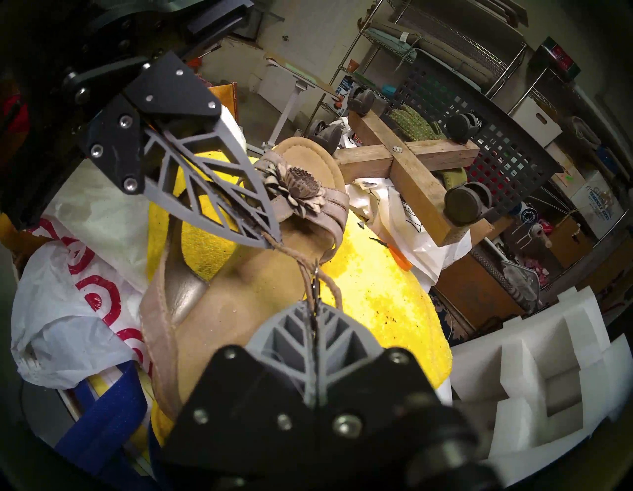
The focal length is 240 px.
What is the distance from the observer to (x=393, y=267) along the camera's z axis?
0.305m

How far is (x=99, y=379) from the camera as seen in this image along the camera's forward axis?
4.90 inches

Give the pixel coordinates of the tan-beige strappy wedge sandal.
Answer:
[239, 274]

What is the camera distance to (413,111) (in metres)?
0.487

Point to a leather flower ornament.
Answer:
(298, 186)

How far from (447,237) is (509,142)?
18.20 inches

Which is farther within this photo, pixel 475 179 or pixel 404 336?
pixel 475 179

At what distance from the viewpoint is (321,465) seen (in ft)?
0.132

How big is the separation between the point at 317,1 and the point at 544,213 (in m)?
3.221

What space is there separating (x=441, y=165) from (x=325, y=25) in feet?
10.134

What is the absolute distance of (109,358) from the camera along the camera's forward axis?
120 millimetres

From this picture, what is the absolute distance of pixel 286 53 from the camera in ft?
9.324

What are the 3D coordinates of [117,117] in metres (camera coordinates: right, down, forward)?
(-0.087, -0.054, 0.090)

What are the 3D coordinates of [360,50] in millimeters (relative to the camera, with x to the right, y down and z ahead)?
(463, -1892, 2189)

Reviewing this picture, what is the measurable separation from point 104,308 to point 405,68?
99.33 inches

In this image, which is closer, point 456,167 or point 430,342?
point 430,342

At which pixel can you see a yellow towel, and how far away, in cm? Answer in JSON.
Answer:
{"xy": [370, 291], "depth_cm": 24.9}

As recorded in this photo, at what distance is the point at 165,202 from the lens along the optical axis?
109 mm

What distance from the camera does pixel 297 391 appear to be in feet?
0.209

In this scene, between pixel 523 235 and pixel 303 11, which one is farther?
pixel 303 11
